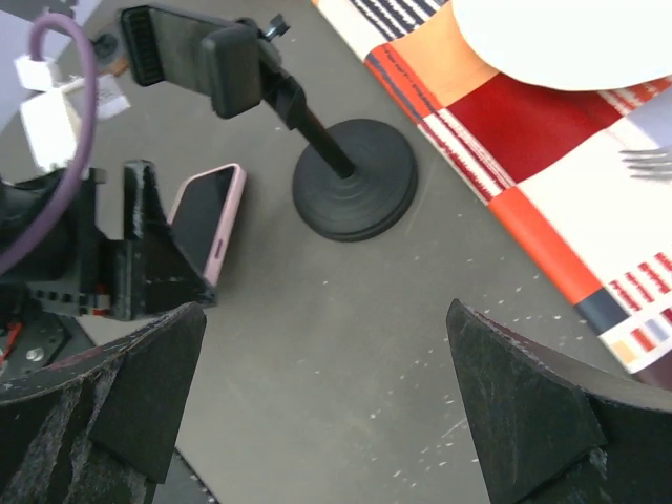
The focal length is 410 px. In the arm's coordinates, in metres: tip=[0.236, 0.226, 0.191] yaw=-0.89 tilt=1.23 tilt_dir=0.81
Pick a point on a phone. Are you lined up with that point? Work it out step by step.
Phone: pixel (206, 205)
Going straight down, the gripper lands at: (406, 357)
Offset right in the picture: about -0.175 m
Offset up in the picture: about 0.141 m
Picture right, in the arm's axes = (cos(yaw), sin(yaw)) = (cos(-0.89), sin(-0.89)) = (0.629, -0.777)
Picture up, in the arm's axes = (-sin(yaw), cos(yaw)) = (0.777, 0.629)
Move = offset right * picture right + offset up * picture up = -0.175 * (0.629, -0.777) + 0.141 * (0.777, 0.629) = (-0.001, 0.225) m
Target = tip + move = (0.236, 0.226) + (-0.001, 0.225) = (0.235, 0.451) m
Distance to move = sqrt((-0.001)^2 + 0.225^2) = 0.225 m
Lined up (within 0.02 m)? 0.225 >= 0.02, so no
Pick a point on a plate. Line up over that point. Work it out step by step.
Plate: pixel (561, 44)
Going straight down, the gripper lands at: (406, 357)
Offset right in the picture: about 0.137 m
Offset up in the picture: about 0.230 m
Picture right, in the arm's axes = (cos(yaw), sin(yaw)) = (cos(-0.89), sin(-0.89)) = (0.629, -0.777)
Picture up, in the arm's axes = (-sin(yaw), cos(yaw)) = (0.777, 0.629)
Move = offset right * picture right + offset up * picture up = 0.137 * (0.629, -0.777) + 0.230 * (0.777, 0.629) = (0.265, 0.038) m
Target = tip + move = (0.236, 0.226) + (0.265, 0.038) = (0.501, 0.264) m
Distance to move = sqrt(0.265^2 + 0.038^2) = 0.268 m
Lined up already (within 0.02 m)? 0.268 >= 0.02, so no
